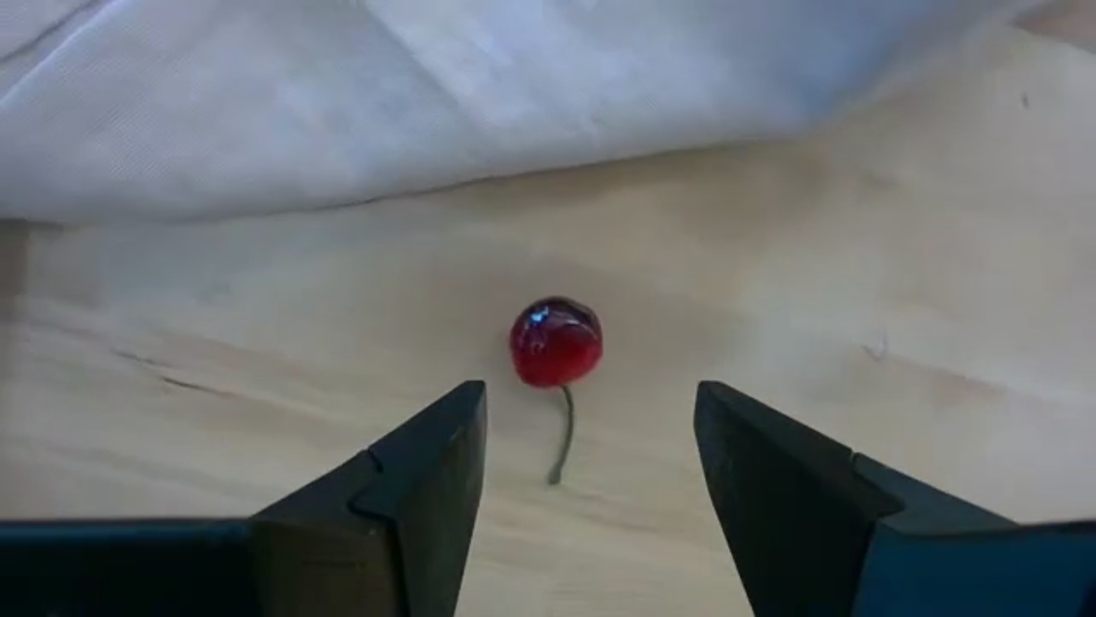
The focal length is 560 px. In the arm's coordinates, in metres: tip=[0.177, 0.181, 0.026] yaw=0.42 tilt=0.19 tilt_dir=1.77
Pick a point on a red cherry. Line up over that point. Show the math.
Red cherry: pixel (555, 343)
Spot straight below the gripper: (589, 374)
Offset right in the image ≈ -0.008 m
Offset up in the image ≈ 0.008 m
Image right, in the arm's axes = (cos(yaw), sin(yaw)) = (cos(0.42), sin(0.42)) = (0.913, 0.408)
Image up, in the arm's axes = (-sin(yaw), cos(yaw)) = (-0.408, 0.913)
Move = offset right · image right + offset up · image up = -0.008 · (0.913, 0.408) + 0.008 · (-0.408, 0.913) = (-0.011, 0.004) m
Goal = tip + move = (0.177, 0.181) + (-0.011, 0.004) = (0.166, 0.185) m
Length of the move = √((-0.011)² + 0.004²) = 0.012 m
Lined up already (within 0.02 m)? 0.012 < 0.02, so yes
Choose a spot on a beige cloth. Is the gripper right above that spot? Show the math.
Beige cloth: pixel (512, 86)
Spot straight below the gripper: (589, 374)
Offset right in the image ≈ -0.017 m
Offset up in the image ≈ 0.067 m
Image right, in the arm's axes = (cos(yaw), sin(yaw)) = (cos(0.42), sin(0.42)) = (0.913, 0.408)
Image up, in the arm's axes = (-sin(yaw), cos(yaw)) = (-0.408, 0.913)
Move = offset right · image right + offset up · image up = -0.017 · (0.913, 0.408) + 0.067 · (-0.408, 0.913) = (-0.043, 0.054) m
Goal = tip + move = (0.177, 0.181) + (-0.043, 0.054) = (0.134, 0.235) m
Length of the move = √((-0.043)² + 0.054²) = 0.069 m
Lined up (within 0.02 m)? 0.069 ≥ 0.02, so no
